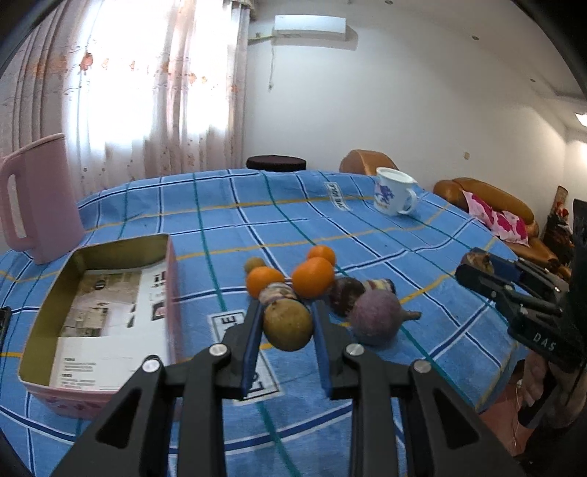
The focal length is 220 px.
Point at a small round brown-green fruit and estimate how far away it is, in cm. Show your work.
Location: (288, 327)
Edges: (288, 298), (288, 351)
Apparent size = 351 - 298 = 53 px
Real size ≈ 2.7 cm
Distance = focal length × real size / apparent size = 220 × 2.7 / 53 = 11.2 cm
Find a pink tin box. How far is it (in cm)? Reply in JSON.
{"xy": [109, 312], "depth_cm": 17.7}
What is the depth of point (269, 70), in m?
1.944
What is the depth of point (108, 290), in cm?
20.4
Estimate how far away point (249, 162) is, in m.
2.033
